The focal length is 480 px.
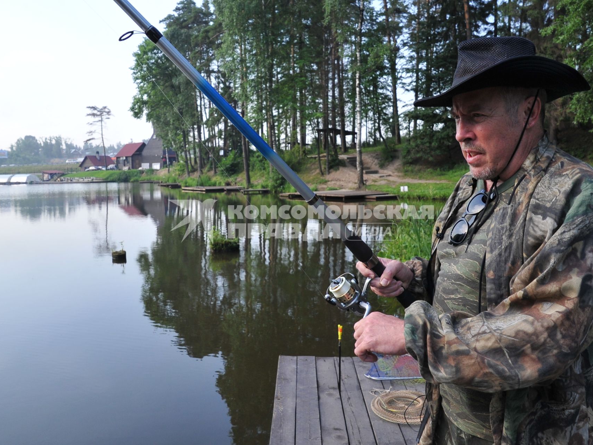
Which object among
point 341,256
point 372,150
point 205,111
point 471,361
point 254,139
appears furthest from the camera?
point 205,111

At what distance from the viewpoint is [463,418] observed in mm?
1605

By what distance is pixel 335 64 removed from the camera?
3451 cm

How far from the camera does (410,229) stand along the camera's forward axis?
8868mm

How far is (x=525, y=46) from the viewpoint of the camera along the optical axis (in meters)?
1.50

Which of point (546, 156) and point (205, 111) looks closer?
point (546, 156)

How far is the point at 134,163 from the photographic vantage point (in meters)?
75.9

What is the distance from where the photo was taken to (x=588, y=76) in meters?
15.8

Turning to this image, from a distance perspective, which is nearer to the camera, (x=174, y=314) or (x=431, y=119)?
(x=174, y=314)

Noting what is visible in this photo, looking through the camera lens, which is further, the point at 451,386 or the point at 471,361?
the point at 451,386

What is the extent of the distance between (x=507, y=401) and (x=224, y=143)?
1693 inches

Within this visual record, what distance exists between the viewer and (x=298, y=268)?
976 cm

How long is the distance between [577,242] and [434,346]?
0.44m

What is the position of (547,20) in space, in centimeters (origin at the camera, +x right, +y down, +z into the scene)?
(1249, -1005, 2375)

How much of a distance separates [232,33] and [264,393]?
23.9 metres

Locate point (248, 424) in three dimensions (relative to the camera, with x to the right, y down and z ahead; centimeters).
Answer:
(-46, 194, 461)

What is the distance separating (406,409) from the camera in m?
3.33

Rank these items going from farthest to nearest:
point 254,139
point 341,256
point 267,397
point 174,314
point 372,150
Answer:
point 372,150 > point 341,256 > point 174,314 > point 267,397 > point 254,139

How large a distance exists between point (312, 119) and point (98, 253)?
2047 centimetres

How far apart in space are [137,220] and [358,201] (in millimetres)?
8874

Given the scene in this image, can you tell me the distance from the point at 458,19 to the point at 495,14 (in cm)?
194

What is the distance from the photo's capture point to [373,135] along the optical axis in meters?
38.7

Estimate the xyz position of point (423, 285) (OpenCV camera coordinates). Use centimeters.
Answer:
(55, 28, 208)
